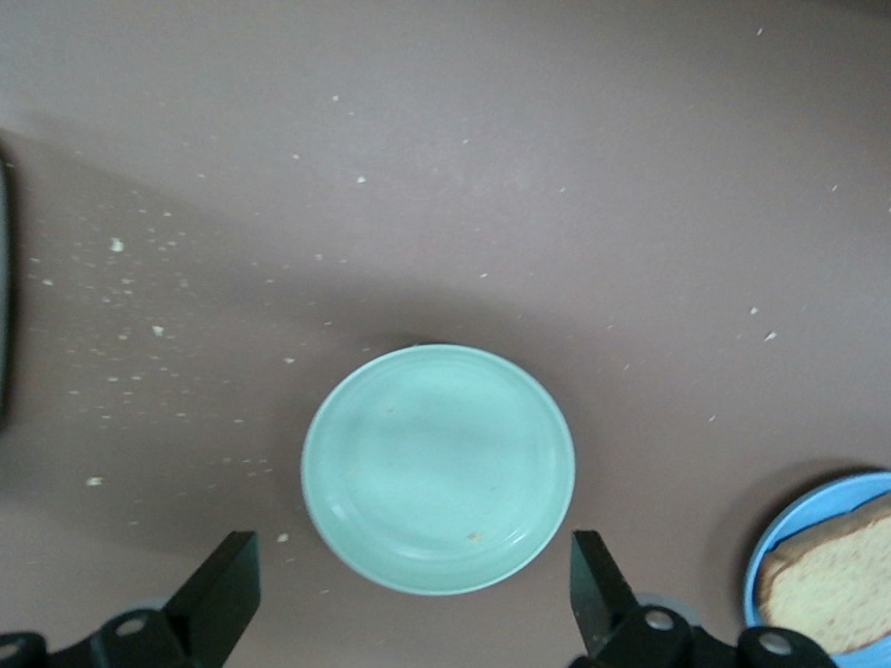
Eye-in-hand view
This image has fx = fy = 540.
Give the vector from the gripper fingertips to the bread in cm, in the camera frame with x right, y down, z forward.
(31.2, 13.2, 26.7)

